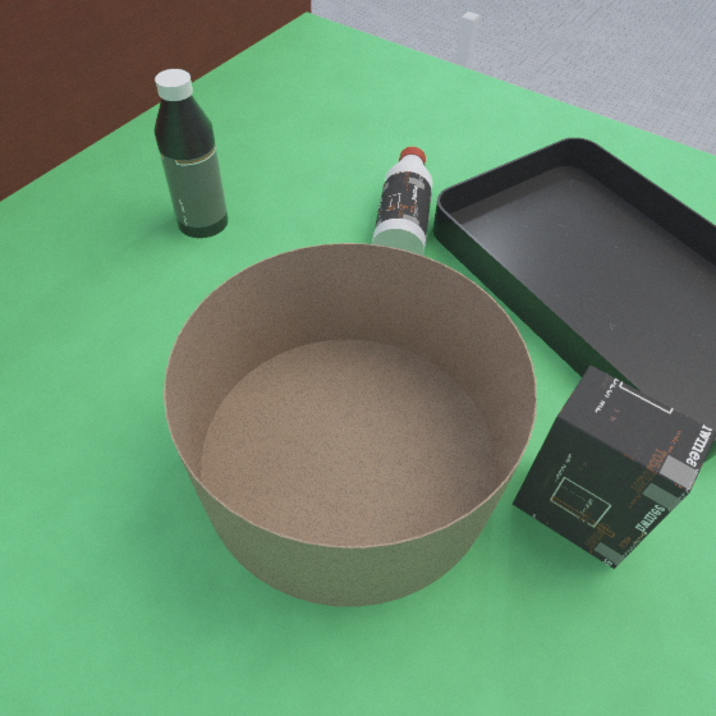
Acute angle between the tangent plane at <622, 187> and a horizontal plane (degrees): 89
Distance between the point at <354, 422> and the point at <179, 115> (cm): 31.5
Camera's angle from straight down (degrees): 37
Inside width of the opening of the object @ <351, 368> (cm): 24.2
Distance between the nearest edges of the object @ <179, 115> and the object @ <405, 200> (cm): 15.9
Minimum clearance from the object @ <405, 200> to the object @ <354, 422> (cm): 10.2
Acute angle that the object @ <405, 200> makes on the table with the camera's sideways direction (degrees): 81
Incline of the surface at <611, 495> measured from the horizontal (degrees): 90
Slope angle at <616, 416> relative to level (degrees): 0
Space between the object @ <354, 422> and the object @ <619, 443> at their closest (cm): 1.1
